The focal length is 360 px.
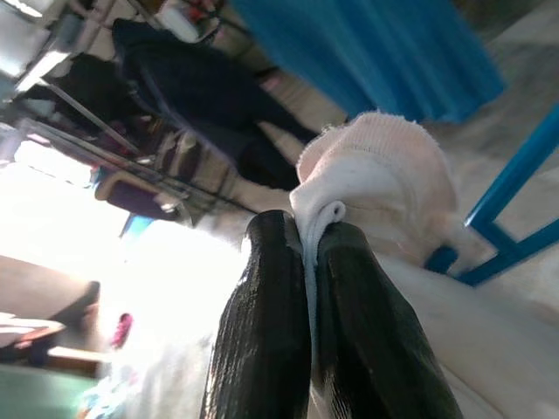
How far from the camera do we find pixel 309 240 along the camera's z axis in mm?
83

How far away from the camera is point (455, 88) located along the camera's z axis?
0.837 m

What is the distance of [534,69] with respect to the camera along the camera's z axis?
2.755 ft

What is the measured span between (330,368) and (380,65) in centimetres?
90.9

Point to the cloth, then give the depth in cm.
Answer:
(376, 166), 10.3 cm

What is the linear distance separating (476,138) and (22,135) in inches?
50.56

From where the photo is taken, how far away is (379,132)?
0.347 ft

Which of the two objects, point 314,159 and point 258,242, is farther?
point 314,159

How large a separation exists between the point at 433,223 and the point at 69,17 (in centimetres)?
54.8

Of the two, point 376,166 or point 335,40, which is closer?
point 376,166

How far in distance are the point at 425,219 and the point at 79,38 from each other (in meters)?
0.544

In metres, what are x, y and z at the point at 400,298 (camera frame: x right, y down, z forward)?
(0.022, 0.016, 0.064)

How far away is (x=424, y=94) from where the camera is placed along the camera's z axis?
87.6 cm

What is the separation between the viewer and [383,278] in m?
0.066

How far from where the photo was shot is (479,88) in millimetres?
829

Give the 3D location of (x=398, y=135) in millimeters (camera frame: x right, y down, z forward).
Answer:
(35, -22, 106)

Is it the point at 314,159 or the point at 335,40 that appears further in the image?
the point at 335,40

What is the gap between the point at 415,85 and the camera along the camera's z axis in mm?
872
